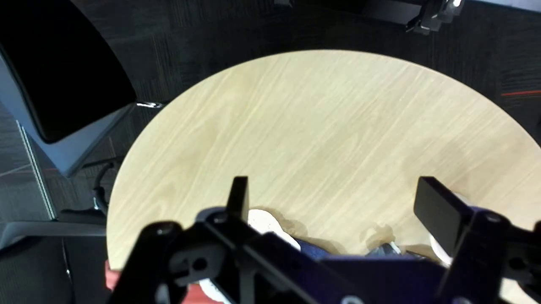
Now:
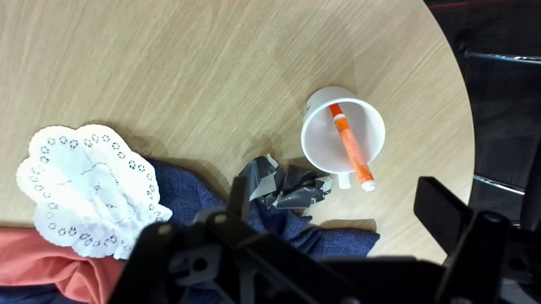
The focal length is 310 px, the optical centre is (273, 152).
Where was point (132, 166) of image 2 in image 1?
hidden
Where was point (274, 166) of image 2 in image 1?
[397, 251]
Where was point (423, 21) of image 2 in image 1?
[528, 147]
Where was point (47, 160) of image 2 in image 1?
hidden
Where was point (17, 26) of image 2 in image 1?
[221, 143]
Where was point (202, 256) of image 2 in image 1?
on the gripper
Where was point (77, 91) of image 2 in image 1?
[250, 186]
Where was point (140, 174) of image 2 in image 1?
hidden
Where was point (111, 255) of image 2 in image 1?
out of view
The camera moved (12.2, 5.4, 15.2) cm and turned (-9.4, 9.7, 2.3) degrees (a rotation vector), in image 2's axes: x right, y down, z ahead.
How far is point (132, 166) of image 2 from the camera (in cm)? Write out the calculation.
Same point in image 1: hidden, so can't triangulate
Estimated depth ≈ 44.8 cm
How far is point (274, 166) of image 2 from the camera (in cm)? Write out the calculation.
Same point in image 1: (397, 251)
Lens distortion: small
Corrected for the turn = (397, 251) rotated by (9.4, -9.7, -2.3) degrees = (339, 190)
Parallax in x = 339 - 274 = 65 px
Pixels from centre = 339 - 273 = 66 px
Depth = (focal length × move right - pixels from centre × move ahead) / parallax = (310 × 12.2 - 66 × 15.2) / 65 = (3782 - 1003.2) / 65 = 2778.8 / 65 = 42.8 cm
